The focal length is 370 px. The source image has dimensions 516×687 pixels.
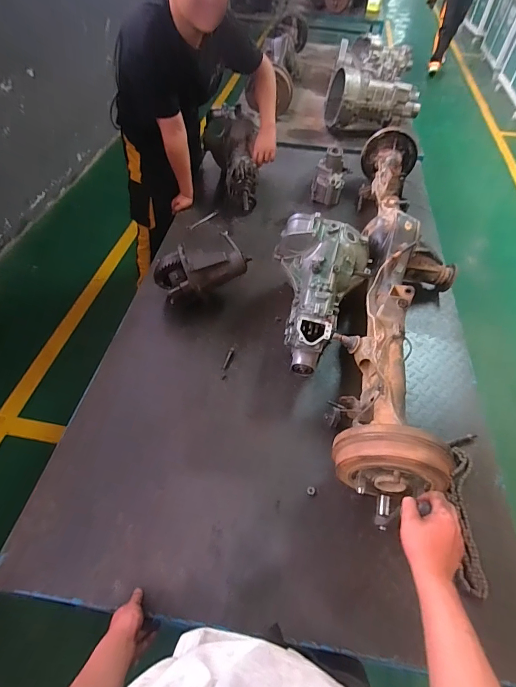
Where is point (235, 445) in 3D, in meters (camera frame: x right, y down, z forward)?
(-0.057, 0.260, 0.938)

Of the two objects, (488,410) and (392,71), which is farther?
(392,71)

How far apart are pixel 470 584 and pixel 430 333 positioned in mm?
706

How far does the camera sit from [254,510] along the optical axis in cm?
83.6

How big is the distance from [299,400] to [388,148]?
1.25 meters

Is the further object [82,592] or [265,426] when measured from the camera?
[265,426]

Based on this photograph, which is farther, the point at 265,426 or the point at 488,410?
the point at 488,410

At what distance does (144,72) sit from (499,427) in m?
2.21

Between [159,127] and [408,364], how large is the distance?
4.030ft

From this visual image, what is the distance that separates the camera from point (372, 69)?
2178 mm

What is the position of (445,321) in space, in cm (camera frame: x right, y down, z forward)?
(62.7, -7.5, 123.4)

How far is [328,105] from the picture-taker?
2.23m

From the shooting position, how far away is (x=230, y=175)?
155.2 cm

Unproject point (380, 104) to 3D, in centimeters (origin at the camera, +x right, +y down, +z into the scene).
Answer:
(66.2, -129.1, 199.9)

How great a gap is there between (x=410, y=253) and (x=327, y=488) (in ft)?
2.50

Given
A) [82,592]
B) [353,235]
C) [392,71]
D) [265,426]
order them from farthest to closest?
[392,71] > [353,235] > [265,426] > [82,592]

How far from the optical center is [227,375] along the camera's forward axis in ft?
3.52

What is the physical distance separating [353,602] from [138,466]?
1.773 feet

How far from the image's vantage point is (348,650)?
68.1 cm

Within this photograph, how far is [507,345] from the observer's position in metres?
2.09

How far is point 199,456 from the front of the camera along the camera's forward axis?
91.0cm

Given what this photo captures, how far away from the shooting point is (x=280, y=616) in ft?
2.27

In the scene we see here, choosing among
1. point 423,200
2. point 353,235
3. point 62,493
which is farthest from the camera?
point 423,200
